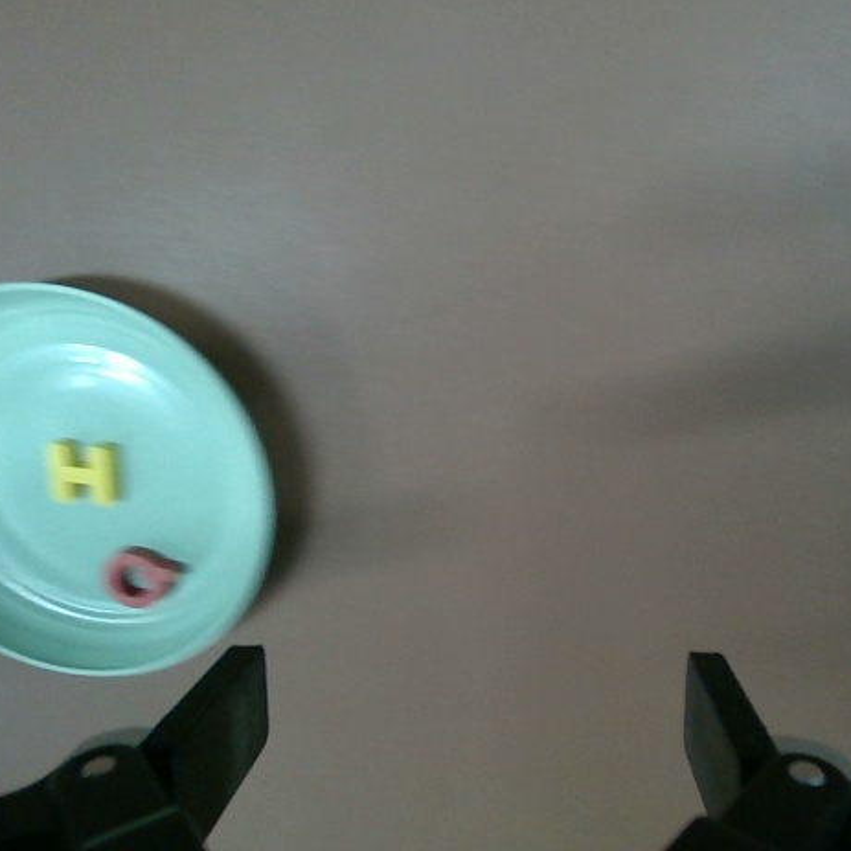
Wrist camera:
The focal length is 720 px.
- Gripper-to-mint green plate at <35, 364> alignment offset, please.
- left: 22.6 centimetres; up: 7.2 centimetres
- What is the forward (approach-axis) distance from the jaw tips to the mint green plate at <35, 364>?
- around 18.5 centimetres
